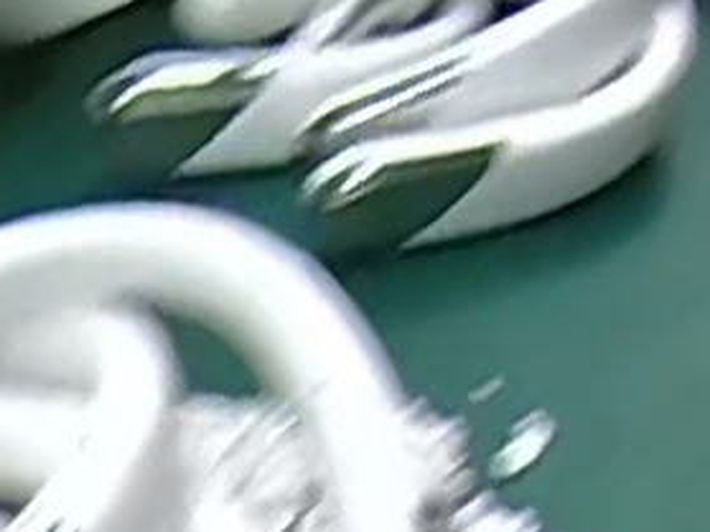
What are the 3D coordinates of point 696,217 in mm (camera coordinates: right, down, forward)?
(155, -22, 824)

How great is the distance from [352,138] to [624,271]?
13.6 centimetres

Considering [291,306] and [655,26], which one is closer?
[291,306]

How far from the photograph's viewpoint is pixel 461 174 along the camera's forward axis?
2.576ft

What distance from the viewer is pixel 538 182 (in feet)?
2.589

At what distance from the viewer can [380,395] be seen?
0.574 meters

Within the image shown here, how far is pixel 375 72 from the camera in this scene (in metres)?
0.849

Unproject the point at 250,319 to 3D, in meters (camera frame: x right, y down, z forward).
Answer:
(-0.033, 0.017, 0.587)

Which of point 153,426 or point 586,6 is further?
point 586,6

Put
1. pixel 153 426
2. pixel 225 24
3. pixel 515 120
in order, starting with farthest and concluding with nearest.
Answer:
pixel 225 24, pixel 515 120, pixel 153 426

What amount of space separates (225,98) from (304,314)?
0.914ft

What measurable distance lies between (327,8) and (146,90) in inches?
3.84

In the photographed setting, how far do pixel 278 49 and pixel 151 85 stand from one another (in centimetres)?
7.6

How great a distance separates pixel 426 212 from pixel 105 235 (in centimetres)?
21.9

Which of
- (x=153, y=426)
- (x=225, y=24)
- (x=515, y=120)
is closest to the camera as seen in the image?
(x=153, y=426)

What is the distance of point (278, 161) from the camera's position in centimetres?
81.6

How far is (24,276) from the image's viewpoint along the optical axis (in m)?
0.609

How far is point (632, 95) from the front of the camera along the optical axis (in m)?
0.805

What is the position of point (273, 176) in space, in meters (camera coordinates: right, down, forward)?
(-0.036, -0.039, 0.815)

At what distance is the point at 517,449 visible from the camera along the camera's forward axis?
0.680 meters

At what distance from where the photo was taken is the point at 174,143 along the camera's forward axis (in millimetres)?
825

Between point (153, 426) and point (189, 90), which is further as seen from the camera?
point (189, 90)

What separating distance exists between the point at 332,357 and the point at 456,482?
0.406ft
